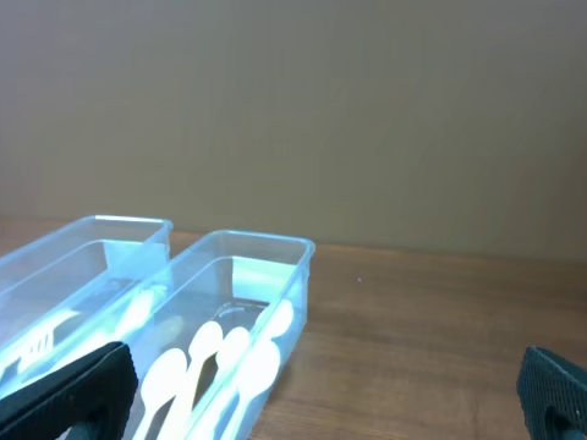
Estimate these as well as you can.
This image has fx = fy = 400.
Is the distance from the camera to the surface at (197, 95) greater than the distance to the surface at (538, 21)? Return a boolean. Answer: True
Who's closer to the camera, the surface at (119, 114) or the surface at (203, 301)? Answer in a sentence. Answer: Of the surface at (119, 114) and the surface at (203, 301), nearest the camera position is the surface at (203, 301).
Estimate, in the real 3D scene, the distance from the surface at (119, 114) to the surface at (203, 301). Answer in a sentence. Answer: distance from the surface at (119, 114) to the surface at (203, 301) is roughly 37.6 centimetres
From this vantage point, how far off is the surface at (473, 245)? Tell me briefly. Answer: The surface at (473, 245) sits 60.2 centimetres from the camera.
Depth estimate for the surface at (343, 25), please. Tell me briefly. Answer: The depth of the surface at (343, 25) is 52.5 centimetres.
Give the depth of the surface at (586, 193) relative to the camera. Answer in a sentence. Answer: Along the camera's viewing axis, the surface at (586, 193) is 52.5 centimetres out.
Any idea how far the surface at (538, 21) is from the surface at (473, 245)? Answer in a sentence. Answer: A string stretched from the surface at (538, 21) to the surface at (473, 245) would measure 31.9 centimetres.
